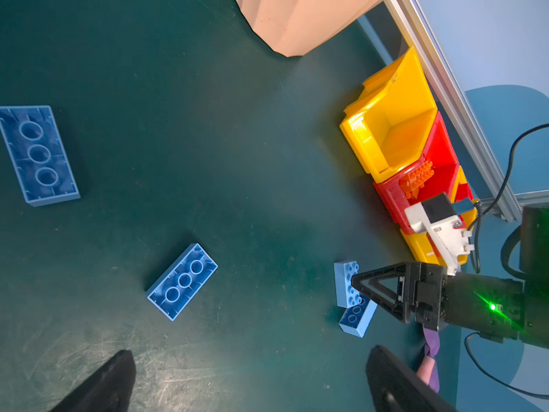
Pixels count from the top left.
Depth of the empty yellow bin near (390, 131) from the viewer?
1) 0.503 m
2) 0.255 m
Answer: 1)
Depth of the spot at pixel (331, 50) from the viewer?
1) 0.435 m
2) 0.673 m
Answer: 1)
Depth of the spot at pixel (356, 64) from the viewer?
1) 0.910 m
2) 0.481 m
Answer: 2)
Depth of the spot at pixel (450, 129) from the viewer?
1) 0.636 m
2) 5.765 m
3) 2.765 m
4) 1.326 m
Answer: 1)
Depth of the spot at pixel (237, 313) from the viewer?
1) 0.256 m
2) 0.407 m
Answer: 1)
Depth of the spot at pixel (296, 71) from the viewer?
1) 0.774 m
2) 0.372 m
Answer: 2)
